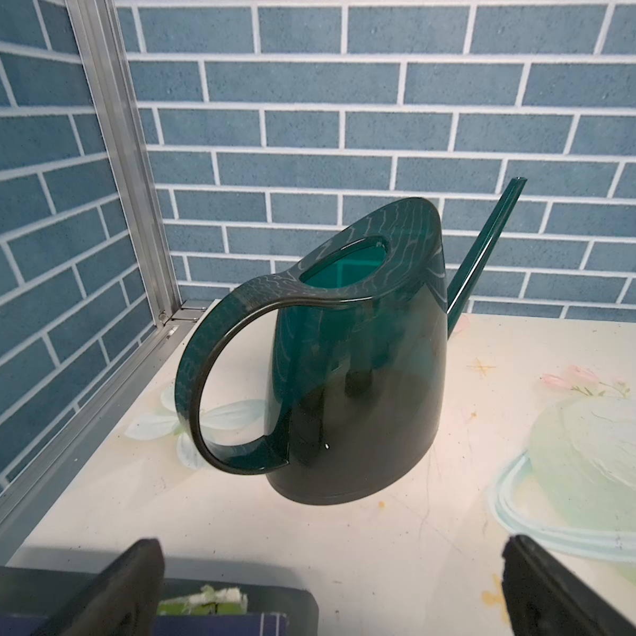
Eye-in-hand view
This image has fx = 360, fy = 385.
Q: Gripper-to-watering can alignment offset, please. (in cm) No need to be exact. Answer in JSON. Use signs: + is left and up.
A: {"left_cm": -2, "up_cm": 2}
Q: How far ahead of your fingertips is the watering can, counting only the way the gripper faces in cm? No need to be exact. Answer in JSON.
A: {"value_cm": 12}
